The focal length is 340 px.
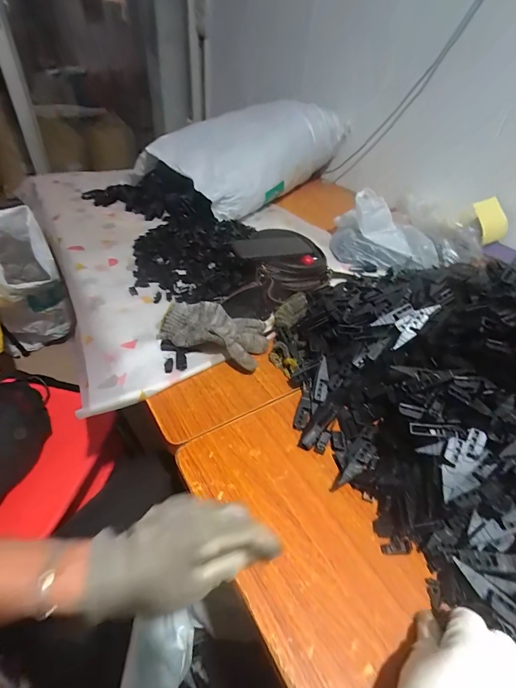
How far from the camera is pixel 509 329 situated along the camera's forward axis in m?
0.390

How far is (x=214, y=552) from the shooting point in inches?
11.07

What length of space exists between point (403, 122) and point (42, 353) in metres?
1.492

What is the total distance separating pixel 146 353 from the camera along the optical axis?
0.551 meters

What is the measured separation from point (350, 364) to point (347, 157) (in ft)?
3.416

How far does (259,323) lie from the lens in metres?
0.594

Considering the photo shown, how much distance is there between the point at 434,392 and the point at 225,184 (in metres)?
0.725

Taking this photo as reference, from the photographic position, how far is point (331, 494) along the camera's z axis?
1.341ft

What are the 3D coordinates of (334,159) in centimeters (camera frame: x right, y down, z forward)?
(28.0, -67.7, 126.6)

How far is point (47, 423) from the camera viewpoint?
62.6 centimetres

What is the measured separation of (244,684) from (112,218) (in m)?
1.070

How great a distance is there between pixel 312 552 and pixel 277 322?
1.136ft

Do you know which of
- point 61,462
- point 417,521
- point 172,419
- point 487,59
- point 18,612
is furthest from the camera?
point 487,59

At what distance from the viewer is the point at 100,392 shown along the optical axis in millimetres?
506

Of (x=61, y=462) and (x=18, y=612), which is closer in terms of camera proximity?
(x=18, y=612)

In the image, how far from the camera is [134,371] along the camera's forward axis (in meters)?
0.525

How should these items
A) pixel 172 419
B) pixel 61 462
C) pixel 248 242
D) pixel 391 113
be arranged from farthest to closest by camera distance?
1. pixel 391 113
2. pixel 248 242
3. pixel 61 462
4. pixel 172 419

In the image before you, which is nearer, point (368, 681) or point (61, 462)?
point (368, 681)

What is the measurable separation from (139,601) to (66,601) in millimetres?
58

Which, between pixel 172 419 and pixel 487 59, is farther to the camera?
pixel 487 59

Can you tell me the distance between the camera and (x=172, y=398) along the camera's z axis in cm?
49.6

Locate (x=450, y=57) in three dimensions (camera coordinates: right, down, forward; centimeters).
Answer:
(51.5, -76.5, 92.0)

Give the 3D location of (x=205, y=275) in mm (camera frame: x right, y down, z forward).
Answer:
(-111, -144, 726)
